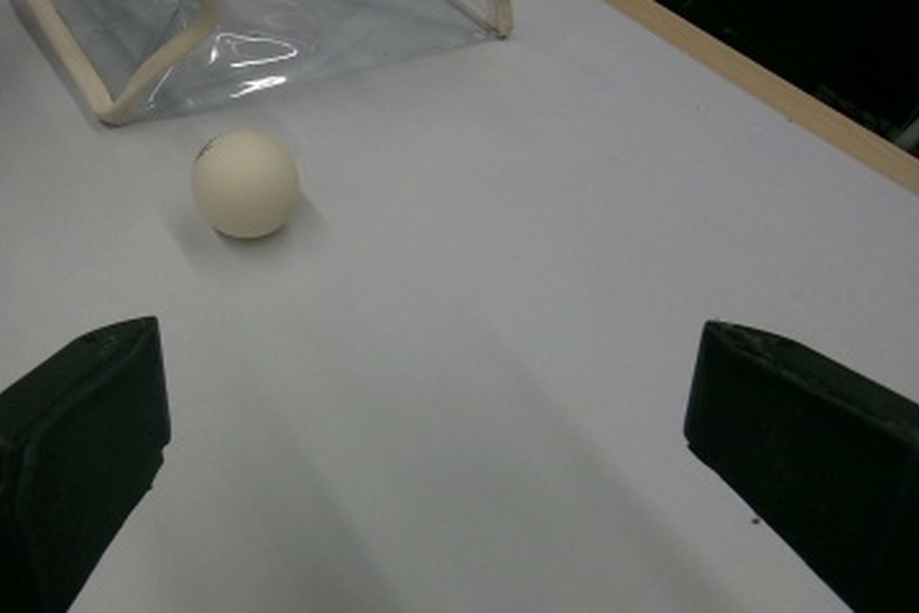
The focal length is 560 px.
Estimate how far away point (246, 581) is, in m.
0.147
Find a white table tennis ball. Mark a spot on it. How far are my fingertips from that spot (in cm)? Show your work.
Where the fingertips would meet: at (423, 338), depth ≈ 11.2 cm
White table tennis ball: at (246, 185), depth ≈ 19.4 cm
Ahead = object depth - fingertip depth = 19.4 - 11.2 = 8.2 cm
Right of the fingertips ≈ -5.5 cm
Down from the fingertips ≈ -4.9 cm
Straight-line distance = √(ahead² + right² + down²) = √(8.2² + (-5.5)² + (-4.9)²) = 11.0 cm
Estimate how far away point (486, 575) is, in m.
0.156
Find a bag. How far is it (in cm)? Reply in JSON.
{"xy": [159, 57], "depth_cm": 23.6}
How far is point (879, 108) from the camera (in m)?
1.509
